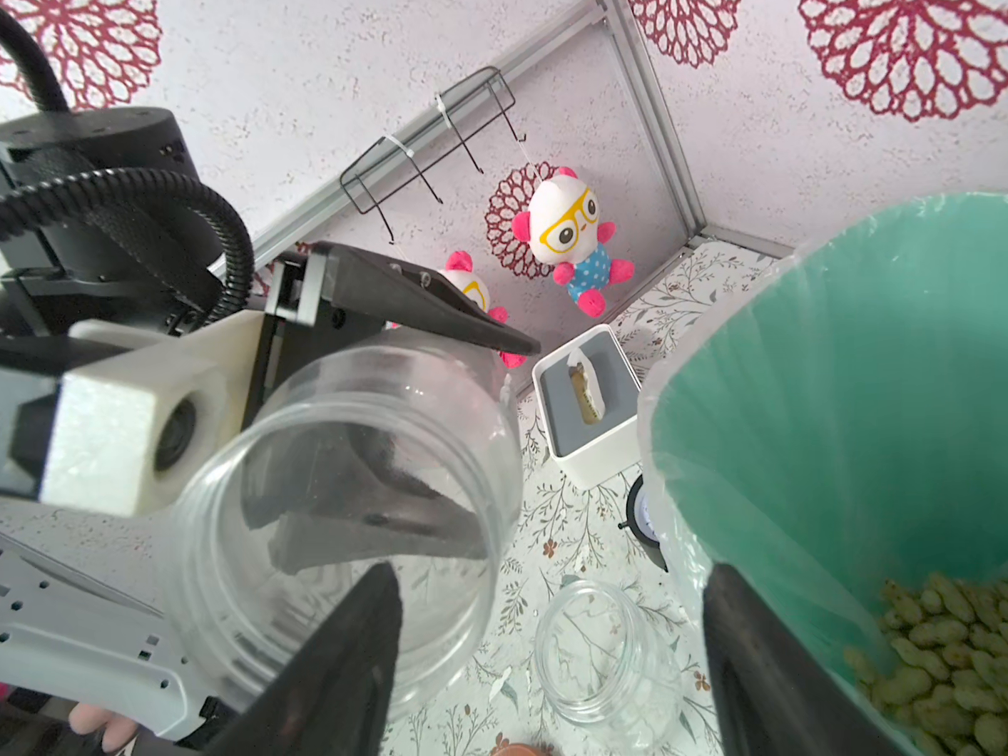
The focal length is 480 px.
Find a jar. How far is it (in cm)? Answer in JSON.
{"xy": [602, 655], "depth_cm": 42.5}
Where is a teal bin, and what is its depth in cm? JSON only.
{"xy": [964, 399], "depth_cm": 27.0}
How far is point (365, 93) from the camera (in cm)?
60.4
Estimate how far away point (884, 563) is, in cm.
32.1
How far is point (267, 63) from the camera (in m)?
0.554
